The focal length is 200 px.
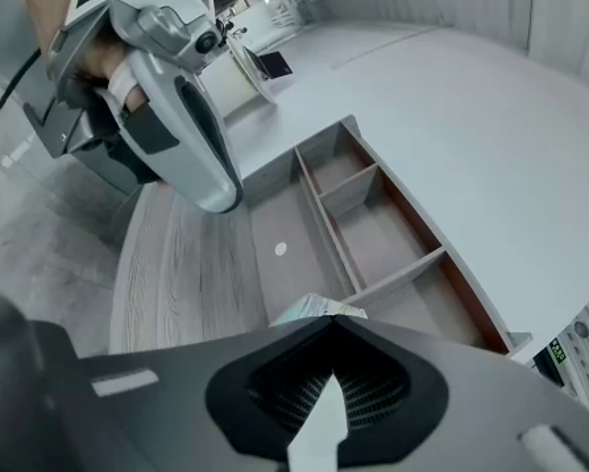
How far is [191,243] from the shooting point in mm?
527

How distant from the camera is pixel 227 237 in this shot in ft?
2.239

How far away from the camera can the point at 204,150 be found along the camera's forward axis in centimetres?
10.3

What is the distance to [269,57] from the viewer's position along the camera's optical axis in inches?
53.89

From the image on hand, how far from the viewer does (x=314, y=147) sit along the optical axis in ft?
2.479

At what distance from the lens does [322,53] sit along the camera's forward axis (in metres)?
1.591

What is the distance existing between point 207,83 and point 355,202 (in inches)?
40.93

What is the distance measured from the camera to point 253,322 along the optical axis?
586 millimetres

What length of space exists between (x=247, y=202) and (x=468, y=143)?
37.37 inches

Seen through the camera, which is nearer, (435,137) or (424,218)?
(424,218)

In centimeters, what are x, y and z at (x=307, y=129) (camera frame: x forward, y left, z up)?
(99.1, -5.5, 57.4)

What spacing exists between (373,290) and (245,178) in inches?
26.31

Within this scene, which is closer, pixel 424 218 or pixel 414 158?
pixel 424 218

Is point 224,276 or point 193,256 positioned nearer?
point 193,256

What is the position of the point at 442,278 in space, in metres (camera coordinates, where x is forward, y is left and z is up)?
(0.418, -0.371, -0.120)

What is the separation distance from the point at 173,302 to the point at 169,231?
0.580 ft

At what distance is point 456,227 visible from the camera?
43.7cm

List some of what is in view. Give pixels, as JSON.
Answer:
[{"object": "pack", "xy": [308, 309]}]
